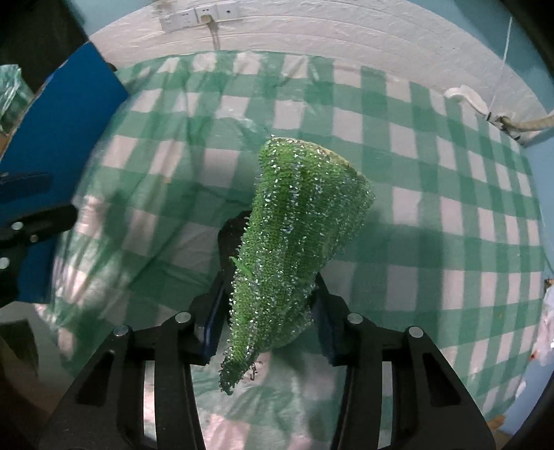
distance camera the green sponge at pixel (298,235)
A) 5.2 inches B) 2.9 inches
B
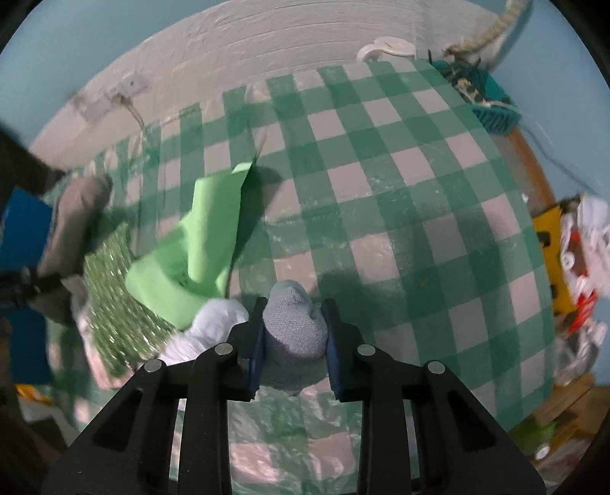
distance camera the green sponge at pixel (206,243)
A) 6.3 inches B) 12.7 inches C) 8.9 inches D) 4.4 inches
A
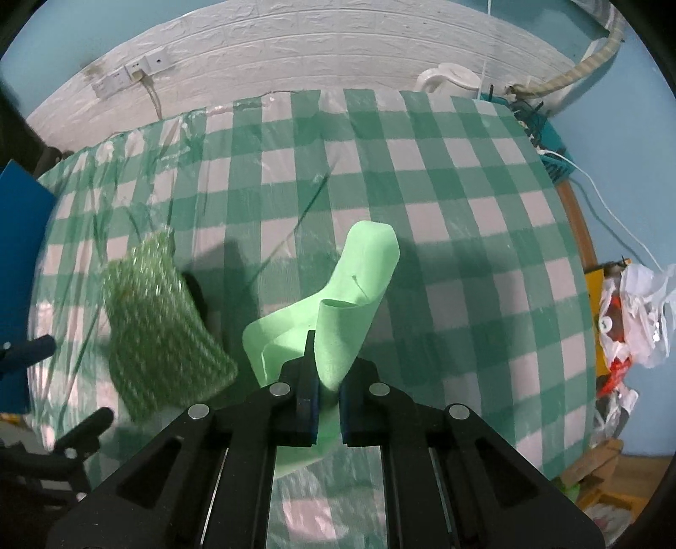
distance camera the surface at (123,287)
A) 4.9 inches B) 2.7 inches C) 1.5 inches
A
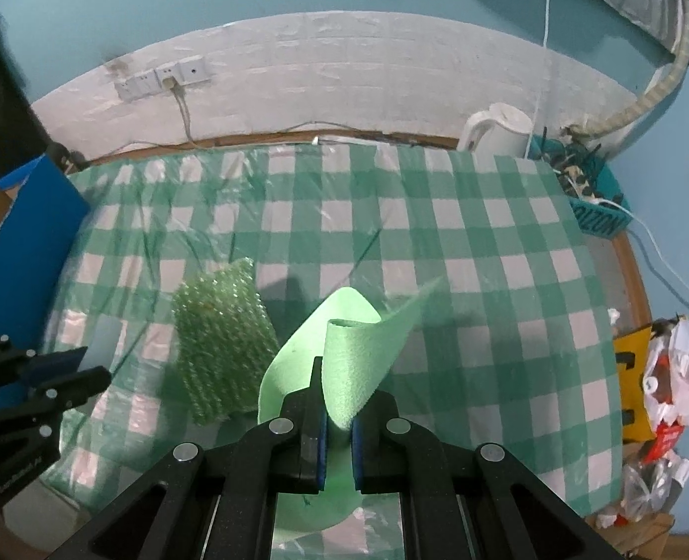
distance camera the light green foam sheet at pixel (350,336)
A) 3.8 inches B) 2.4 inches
A
